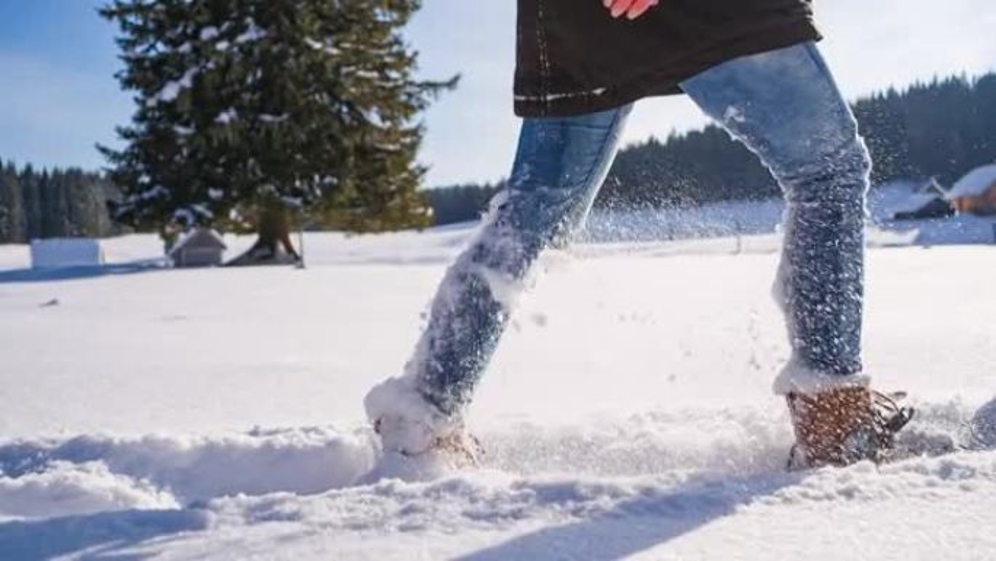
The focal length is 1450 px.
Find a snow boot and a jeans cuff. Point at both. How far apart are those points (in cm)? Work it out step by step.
Snow boot: at (843, 427), depth ~ 218.3 cm
Jeans cuff: at (814, 379), depth ~ 221.7 cm
Offset in the image plane ~ 7.9 cm
Depth offset = 221.7 - 218.3 = 3.4 cm
Total distance = sqrt(offset in the image plane**2 + depth offset**2) = sqrt(7.9**2 + 3.4**2) = 8.6 cm
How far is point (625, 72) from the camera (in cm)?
235.0
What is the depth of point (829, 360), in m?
2.236
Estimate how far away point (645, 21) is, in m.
2.299
